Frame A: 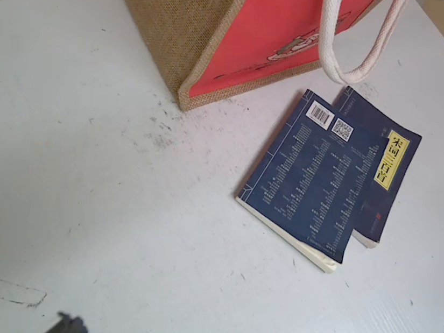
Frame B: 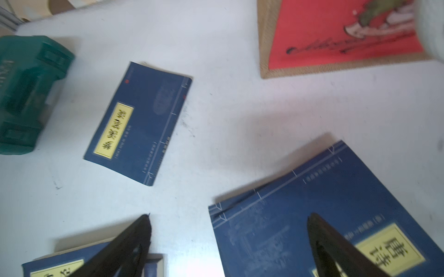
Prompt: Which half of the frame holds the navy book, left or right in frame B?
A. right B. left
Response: A. right

